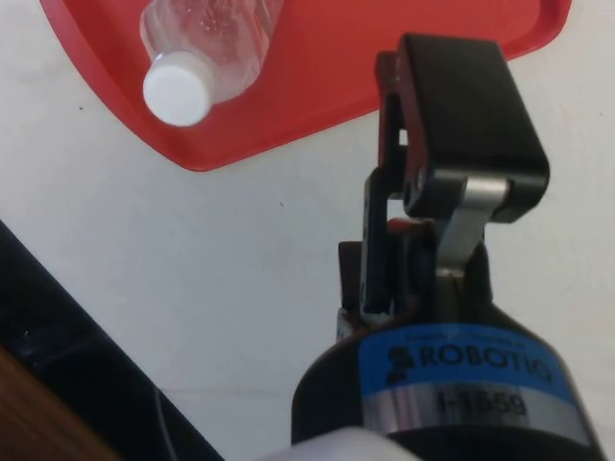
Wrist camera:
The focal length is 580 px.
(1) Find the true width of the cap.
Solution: Close to 3.2 cm.
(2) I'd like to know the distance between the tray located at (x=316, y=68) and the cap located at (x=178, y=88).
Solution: About 24.7 cm apart.
